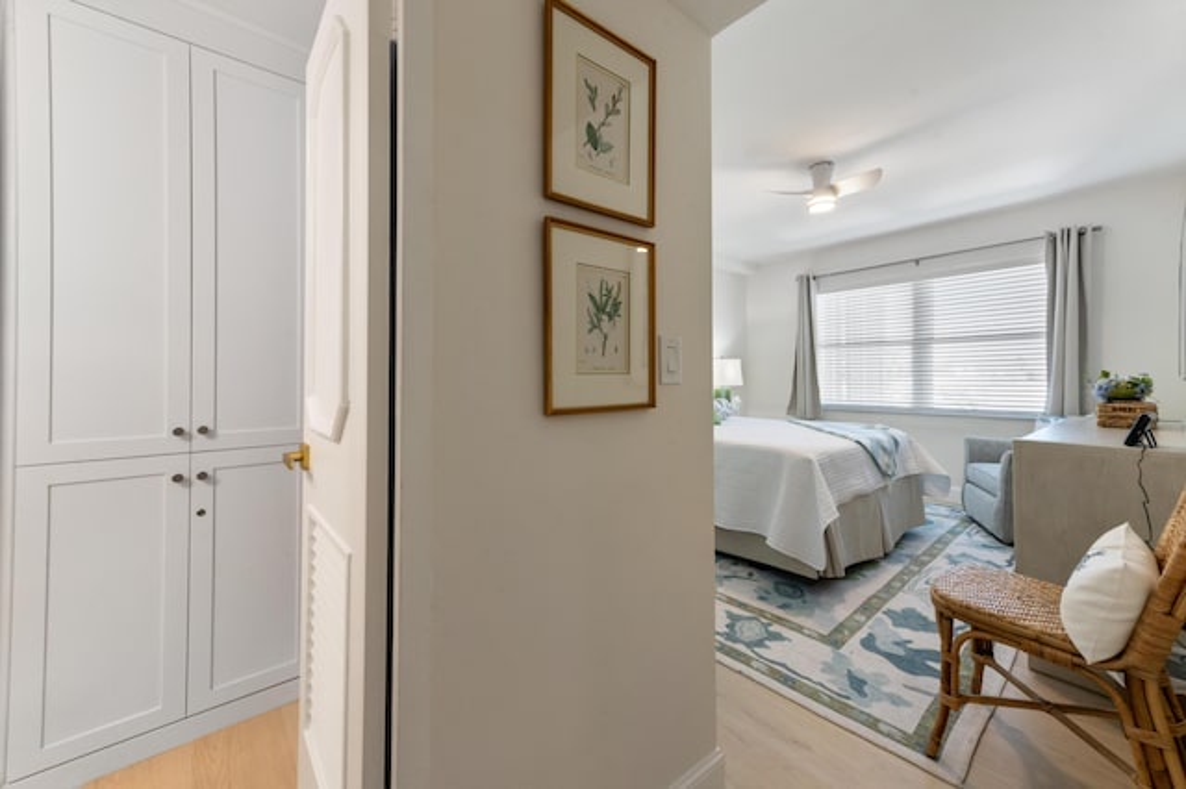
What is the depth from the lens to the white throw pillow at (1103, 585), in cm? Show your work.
Edges: (1137, 533), (1077, 652)
Real size across the line of sight ~ 30.5 cm
Size in pixels = sqrt((1137 - 1077)**2 + (652 - 533)**2) = 133 px
Focal length ~ 470 px
Depth = focal length * real size / size in pixels = 470 * 30.5 / 133 = 107.8 cm
